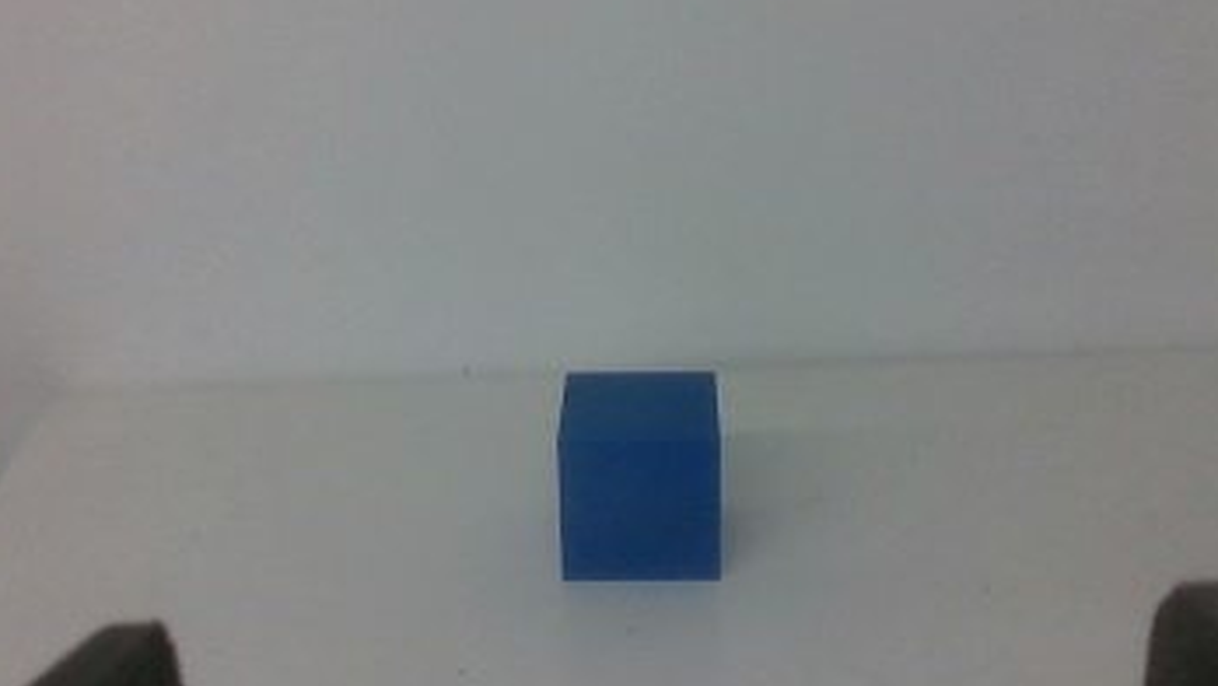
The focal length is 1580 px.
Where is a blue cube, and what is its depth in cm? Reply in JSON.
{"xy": [642, 474], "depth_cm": 48.7}
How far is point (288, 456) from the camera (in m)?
0.597
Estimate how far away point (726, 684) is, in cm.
45.6
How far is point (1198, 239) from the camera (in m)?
0.630
